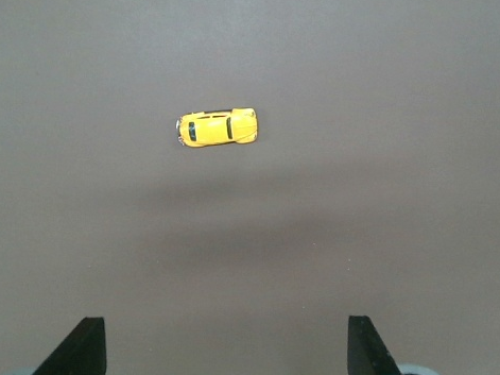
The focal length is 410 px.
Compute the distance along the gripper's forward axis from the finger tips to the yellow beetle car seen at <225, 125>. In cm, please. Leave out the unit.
39.7
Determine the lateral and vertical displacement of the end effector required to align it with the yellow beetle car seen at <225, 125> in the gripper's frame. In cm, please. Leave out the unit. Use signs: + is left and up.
(2.8, 8.3)
